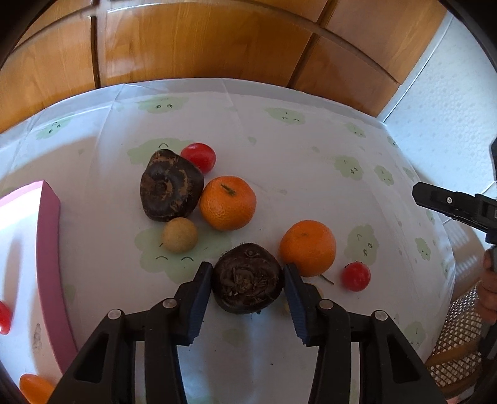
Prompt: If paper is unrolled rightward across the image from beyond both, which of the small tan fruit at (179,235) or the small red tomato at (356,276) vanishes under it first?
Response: The small tan fruit

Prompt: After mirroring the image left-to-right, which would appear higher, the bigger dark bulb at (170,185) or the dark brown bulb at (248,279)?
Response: The bigger dark bulb

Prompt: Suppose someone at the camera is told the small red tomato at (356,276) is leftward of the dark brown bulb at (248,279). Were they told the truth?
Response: No

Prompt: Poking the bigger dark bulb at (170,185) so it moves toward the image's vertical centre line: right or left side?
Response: Left

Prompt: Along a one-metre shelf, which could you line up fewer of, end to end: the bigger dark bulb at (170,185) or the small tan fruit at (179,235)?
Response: The bigger dark bulb

